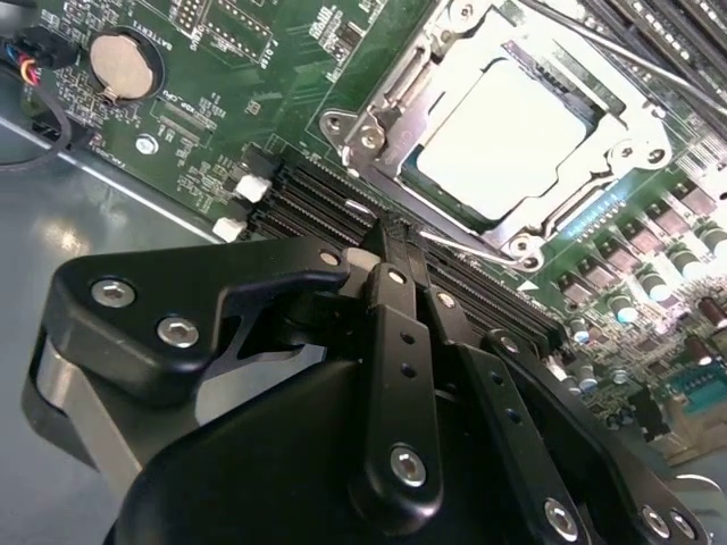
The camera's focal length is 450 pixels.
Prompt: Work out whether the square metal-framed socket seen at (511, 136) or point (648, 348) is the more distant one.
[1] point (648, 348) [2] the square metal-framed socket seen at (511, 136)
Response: 1

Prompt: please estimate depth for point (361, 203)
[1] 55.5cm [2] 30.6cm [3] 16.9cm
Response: 3

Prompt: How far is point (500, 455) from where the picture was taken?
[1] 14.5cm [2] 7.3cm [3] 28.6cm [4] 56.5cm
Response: 2

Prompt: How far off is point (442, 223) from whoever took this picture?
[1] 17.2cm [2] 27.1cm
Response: 1

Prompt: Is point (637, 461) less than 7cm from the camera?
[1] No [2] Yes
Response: 1

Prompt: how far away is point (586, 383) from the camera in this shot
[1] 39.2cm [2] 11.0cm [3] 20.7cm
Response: 3

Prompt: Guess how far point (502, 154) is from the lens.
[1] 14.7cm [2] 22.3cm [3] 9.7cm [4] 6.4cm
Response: 1

